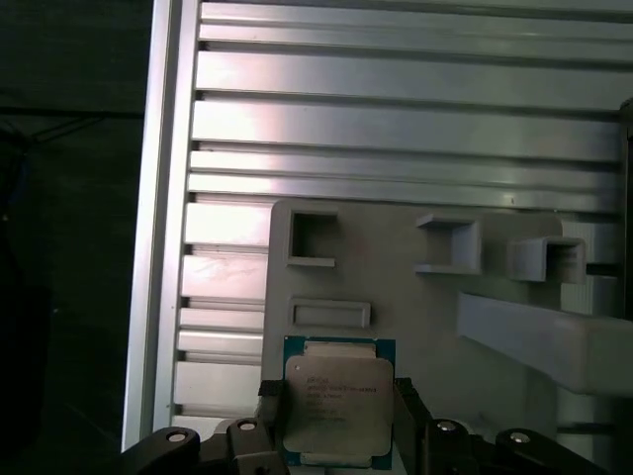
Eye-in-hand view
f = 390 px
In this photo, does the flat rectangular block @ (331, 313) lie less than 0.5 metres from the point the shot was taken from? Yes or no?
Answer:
yes
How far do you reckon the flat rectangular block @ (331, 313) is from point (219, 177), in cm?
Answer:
around 13.3 centimetres
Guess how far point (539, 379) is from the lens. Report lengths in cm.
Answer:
around 28.6 centimetres
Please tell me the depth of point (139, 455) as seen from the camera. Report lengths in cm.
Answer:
around 9.3 centimetres
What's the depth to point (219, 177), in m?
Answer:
around 0.301 metres
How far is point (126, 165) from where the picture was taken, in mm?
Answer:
around 1165 millimetres
